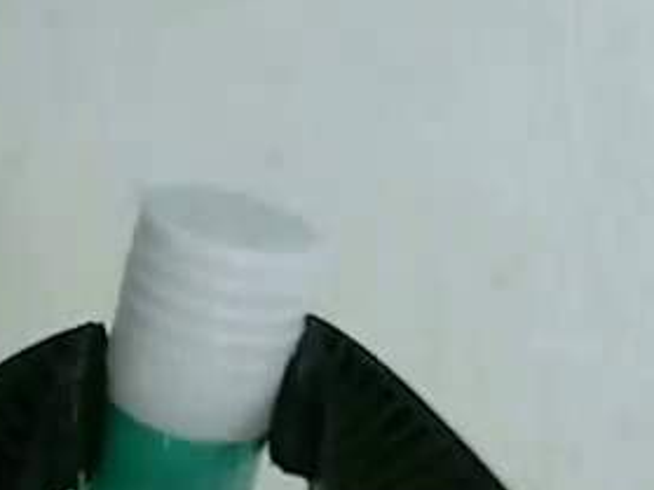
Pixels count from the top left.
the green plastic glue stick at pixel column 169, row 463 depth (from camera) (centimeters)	13.2
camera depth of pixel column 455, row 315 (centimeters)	34.0
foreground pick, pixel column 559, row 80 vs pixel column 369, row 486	pixel column 369, row 486
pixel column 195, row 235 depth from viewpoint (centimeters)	12.6
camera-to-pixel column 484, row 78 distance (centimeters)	35.5
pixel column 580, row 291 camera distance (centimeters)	34.2
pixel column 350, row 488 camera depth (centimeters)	10.8
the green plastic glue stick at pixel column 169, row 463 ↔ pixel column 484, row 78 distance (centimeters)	24.8
